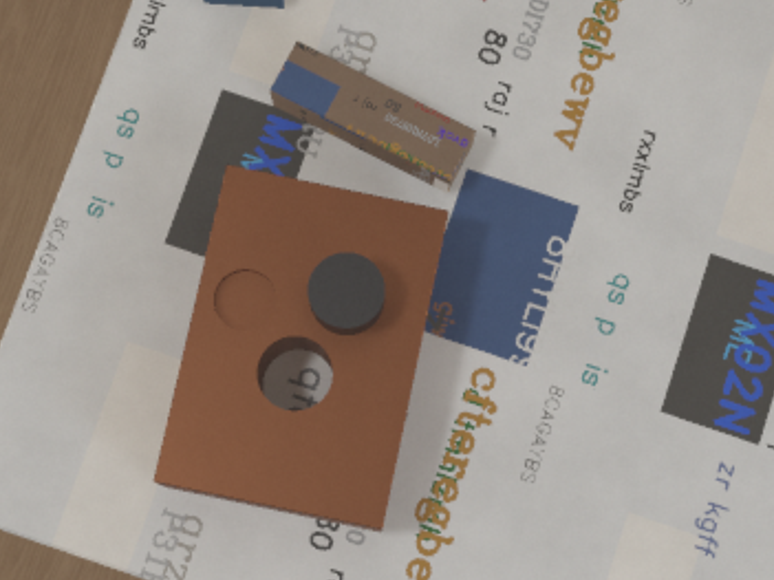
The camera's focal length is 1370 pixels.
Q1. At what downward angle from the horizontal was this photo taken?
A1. around 78 deg

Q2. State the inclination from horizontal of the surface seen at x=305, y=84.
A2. around 0 deg

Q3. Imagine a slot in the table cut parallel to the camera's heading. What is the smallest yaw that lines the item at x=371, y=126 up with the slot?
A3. around 66 deg

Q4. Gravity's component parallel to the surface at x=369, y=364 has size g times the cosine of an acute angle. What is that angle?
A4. around 90 deg

